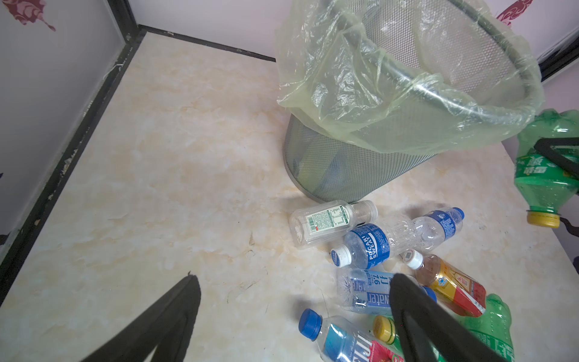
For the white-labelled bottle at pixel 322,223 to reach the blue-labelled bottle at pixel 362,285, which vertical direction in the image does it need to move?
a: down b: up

a: down

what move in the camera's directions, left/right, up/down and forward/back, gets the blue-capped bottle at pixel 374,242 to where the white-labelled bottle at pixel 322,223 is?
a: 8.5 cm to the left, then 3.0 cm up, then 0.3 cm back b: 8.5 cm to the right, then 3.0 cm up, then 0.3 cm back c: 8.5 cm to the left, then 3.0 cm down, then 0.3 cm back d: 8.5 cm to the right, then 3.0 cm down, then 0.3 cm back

a: 8.5 cm to the left, then 3.0 cm up, then 0.3 cm back

